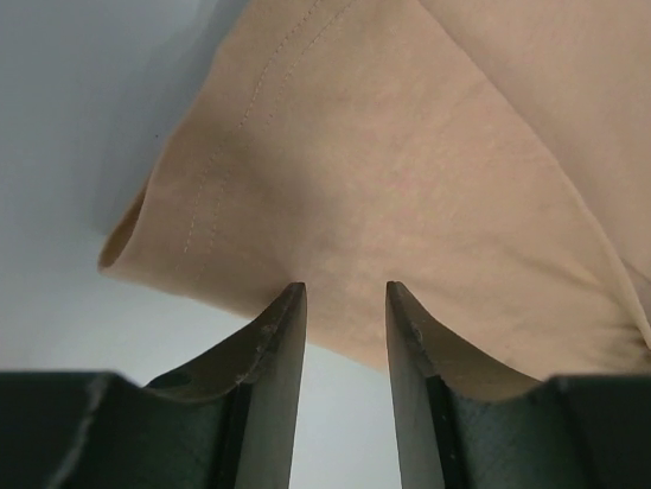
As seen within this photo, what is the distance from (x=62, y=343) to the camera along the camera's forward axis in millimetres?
146

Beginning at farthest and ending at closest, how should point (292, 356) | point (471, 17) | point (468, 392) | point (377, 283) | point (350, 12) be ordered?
point (377, 283) → point (471, 17) → point (350, 12) → point (292, 356) → point (468, 392)

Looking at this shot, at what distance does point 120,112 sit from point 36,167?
26 mm

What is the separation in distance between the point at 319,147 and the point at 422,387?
0.10m

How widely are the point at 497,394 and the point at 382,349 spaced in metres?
0.14

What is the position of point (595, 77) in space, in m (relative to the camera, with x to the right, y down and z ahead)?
(0.123, -0.076, 0.202)

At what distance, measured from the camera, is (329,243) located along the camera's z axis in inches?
6.84

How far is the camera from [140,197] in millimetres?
138

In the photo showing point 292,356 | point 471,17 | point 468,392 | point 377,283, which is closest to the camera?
point 468,392

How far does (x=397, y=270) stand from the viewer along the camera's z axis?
0.19 metres

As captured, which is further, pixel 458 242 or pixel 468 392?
pixel 458 242

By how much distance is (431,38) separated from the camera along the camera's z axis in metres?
0.16

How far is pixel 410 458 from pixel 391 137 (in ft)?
0.35

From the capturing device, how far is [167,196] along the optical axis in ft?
0.45

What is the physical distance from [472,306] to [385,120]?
11.2 centimetres

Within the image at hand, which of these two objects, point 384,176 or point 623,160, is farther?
point 623,160

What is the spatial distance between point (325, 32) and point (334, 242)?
0.239ft

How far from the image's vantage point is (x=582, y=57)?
0.19m

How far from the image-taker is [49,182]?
0.419 ft

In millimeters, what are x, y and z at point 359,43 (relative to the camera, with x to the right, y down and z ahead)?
(11, -64, 146)

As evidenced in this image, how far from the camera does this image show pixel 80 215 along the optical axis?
0.13 m

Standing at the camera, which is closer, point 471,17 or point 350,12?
point 350,12

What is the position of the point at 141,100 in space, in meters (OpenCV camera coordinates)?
(-0.051, -0.040, 0.130)
